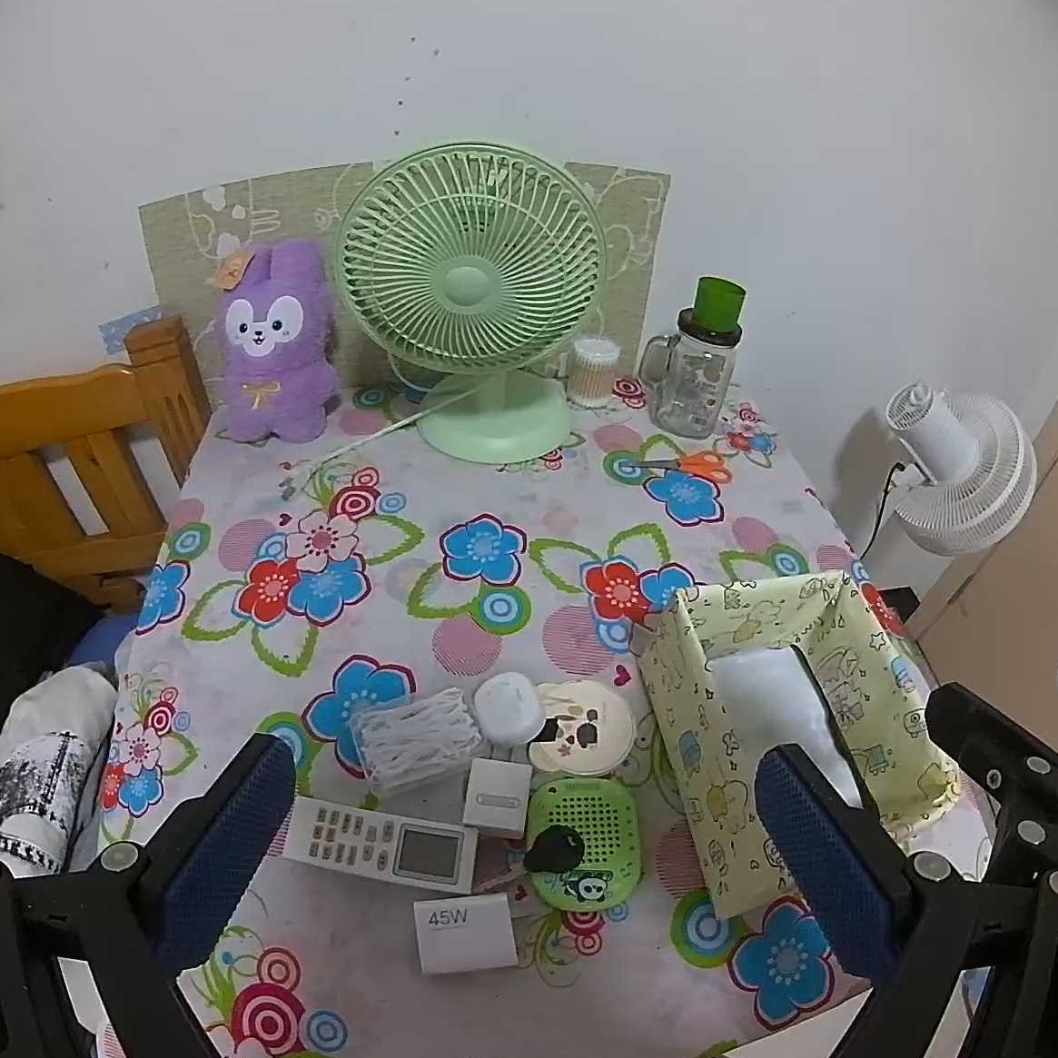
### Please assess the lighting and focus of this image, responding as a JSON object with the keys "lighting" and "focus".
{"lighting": "adequate indoor lighting", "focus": "mostly clear, slightly soft"}

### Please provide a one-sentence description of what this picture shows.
A gripper's two jaws are positioned over a table with a floral cloth, on which various household items are arranged, including a fan, a plush toy, a remote control and a fabric-covered box.

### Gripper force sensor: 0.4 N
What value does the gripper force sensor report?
0.4 N

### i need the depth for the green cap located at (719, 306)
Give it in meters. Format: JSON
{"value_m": 0.503}

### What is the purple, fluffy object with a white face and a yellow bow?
A plush toy

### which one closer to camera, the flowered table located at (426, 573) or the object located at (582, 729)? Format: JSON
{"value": "object located at (582, 729)"}

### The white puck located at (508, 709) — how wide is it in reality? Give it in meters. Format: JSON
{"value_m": 0.044}

